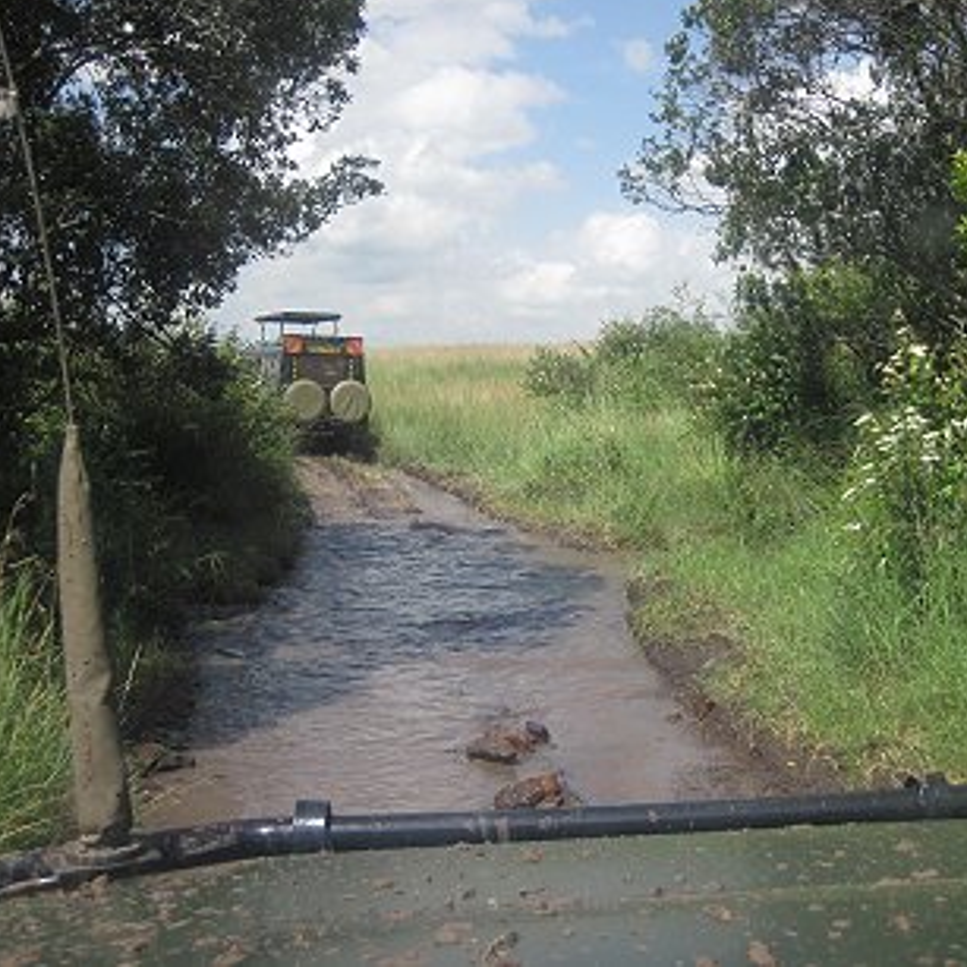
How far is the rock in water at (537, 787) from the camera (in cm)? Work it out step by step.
Opposite edges: (492, 803), (582, 798)
Real span ≈ 39.2 cm
Span in pixels = √((582 − 492)² + (803 − 798)²) = 90 px
Focal length ≈ 1570 px
Depth = focal length × real span / span in pixels = 1570 × 39.2 / 90 = 683.8 cm
